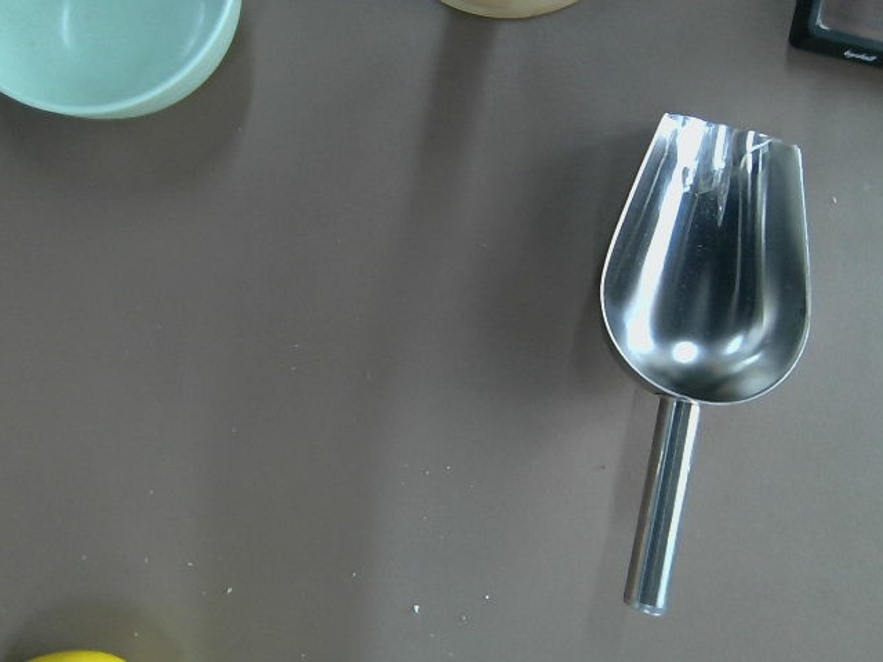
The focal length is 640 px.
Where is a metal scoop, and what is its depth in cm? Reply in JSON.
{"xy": [707, 268], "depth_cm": 32.1}
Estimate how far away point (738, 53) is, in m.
0.333
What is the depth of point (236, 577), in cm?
33.3
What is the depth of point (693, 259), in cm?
32.1
